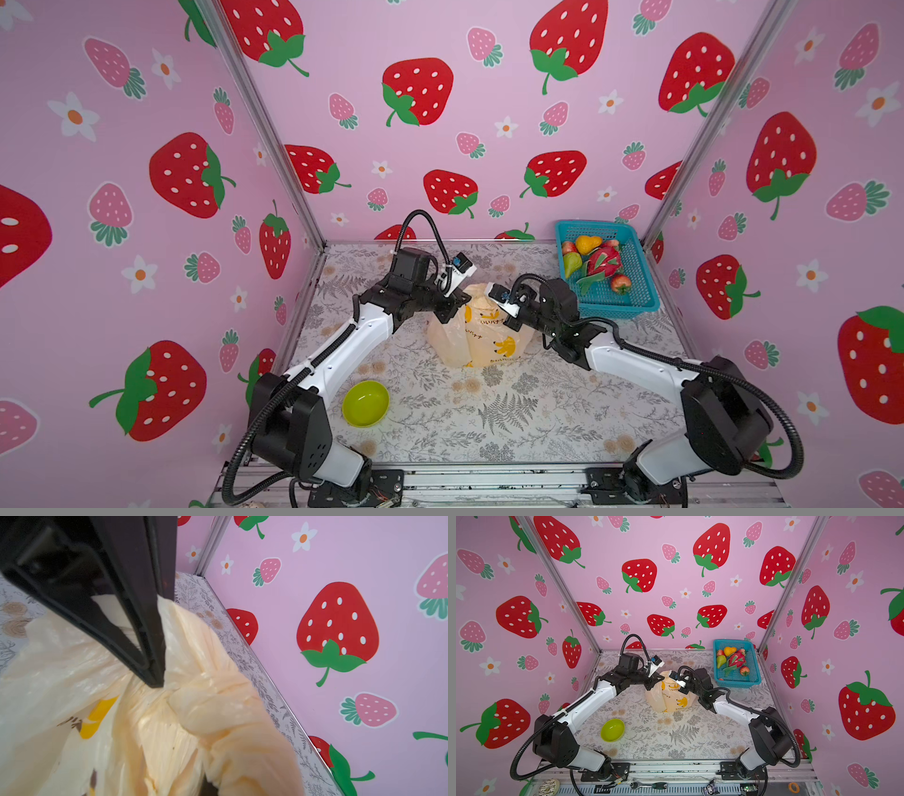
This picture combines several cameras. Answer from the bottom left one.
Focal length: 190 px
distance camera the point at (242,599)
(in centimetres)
63.1 centimetres
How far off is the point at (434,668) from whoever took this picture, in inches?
13.2 inches
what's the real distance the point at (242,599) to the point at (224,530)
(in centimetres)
24.0 centimetres
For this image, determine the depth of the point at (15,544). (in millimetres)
66 millimetres
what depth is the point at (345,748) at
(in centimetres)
44.1 centimetres
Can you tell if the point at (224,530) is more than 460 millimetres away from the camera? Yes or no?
Yes
